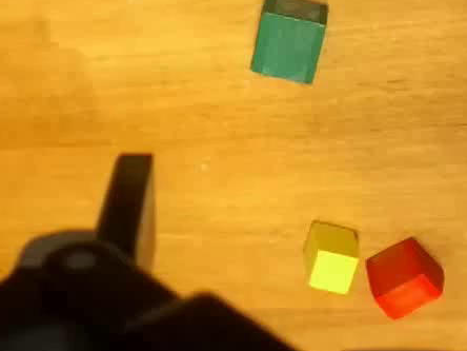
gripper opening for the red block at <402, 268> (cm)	5
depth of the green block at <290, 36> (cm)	43
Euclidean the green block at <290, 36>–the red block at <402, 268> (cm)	19
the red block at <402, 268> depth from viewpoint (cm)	52
